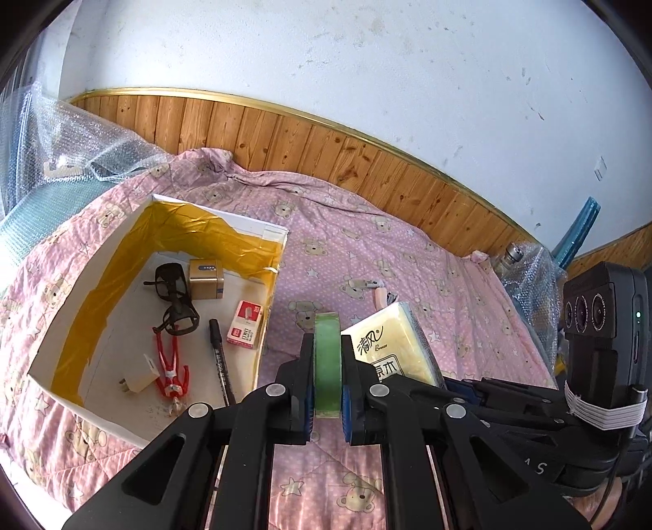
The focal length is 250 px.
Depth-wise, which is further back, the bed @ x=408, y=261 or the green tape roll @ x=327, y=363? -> The bed
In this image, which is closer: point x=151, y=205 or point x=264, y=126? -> Point x=151, y=205
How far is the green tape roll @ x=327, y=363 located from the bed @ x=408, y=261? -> Around 60.4 centimetres
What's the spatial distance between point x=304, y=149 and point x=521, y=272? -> Around 91.5 centimetres
